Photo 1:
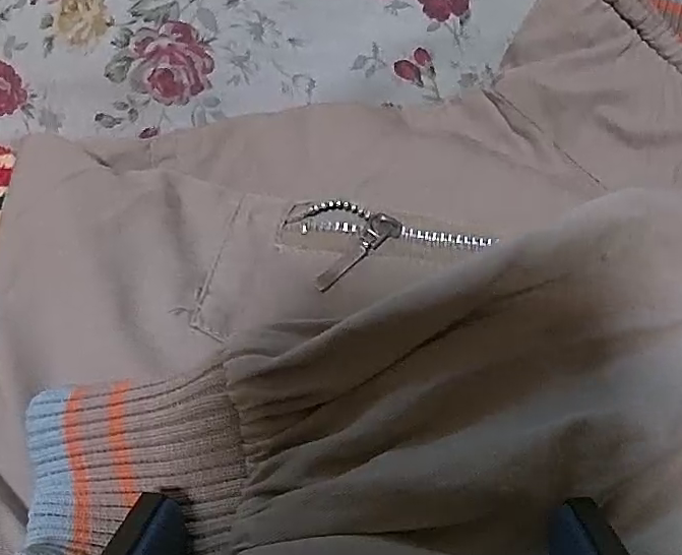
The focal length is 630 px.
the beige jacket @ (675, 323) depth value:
0.118 m
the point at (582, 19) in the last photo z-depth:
0.186 m
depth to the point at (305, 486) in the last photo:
0.112 m
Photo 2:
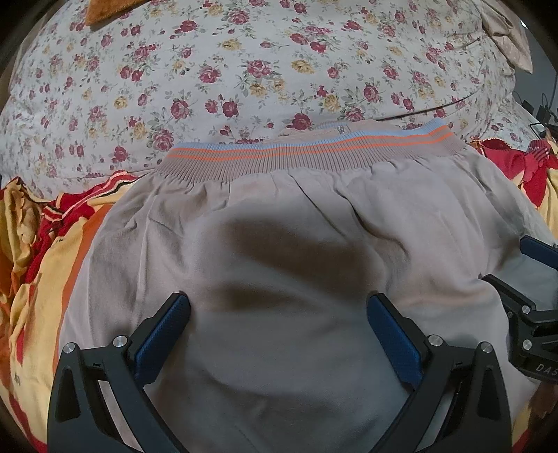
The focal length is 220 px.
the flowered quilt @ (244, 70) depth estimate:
0.213 m
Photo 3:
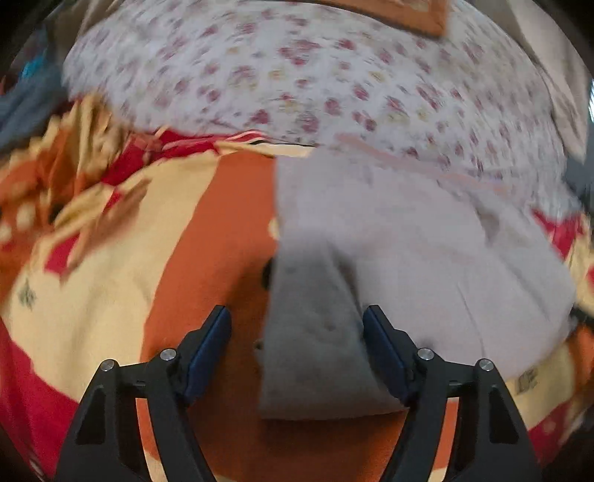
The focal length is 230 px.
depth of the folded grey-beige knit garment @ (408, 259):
0.136 m
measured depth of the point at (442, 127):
0.320 m
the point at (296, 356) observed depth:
0.094 m
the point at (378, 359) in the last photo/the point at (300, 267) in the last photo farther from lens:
the point at (300, 267) in the last photo
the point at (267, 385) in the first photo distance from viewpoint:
0.116 m
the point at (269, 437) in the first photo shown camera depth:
0.117 m
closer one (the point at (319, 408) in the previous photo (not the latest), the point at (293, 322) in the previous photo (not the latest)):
the point at (319, 408) in the previous photo (not the latest)
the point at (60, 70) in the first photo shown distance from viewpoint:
0.216 m
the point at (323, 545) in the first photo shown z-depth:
0.106 m
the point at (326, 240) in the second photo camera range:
0.109 m
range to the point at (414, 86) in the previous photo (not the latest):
0.231 m
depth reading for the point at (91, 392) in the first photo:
0.126 m
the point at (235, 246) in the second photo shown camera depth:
0.110 m
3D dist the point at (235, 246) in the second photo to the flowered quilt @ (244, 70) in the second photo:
0.239 m
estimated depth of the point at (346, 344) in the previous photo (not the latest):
0.086 m
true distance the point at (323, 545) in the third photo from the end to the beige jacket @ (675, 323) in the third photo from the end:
0.084 m
